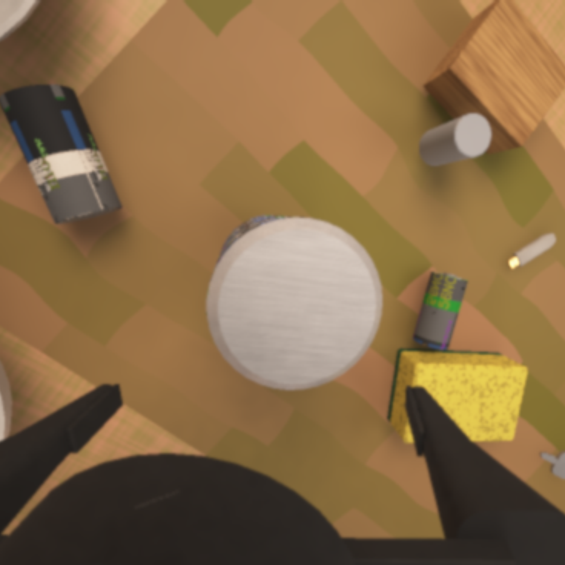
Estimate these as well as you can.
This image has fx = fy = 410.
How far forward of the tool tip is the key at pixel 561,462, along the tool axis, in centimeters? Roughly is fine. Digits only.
16

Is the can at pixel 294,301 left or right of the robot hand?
right

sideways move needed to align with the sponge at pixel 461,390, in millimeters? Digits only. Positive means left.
-110

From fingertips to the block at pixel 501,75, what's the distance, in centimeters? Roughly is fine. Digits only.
23

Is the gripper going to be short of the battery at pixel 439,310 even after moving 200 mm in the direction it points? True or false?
false

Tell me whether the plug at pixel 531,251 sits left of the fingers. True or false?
false

